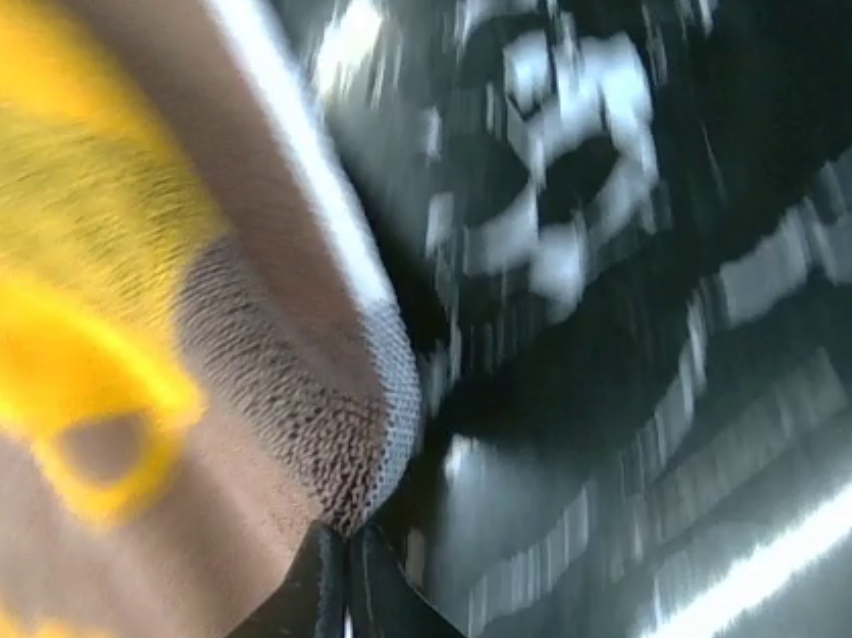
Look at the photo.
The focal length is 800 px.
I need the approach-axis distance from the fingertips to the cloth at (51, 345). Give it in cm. About 5.8 cm
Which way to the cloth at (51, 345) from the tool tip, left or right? Left
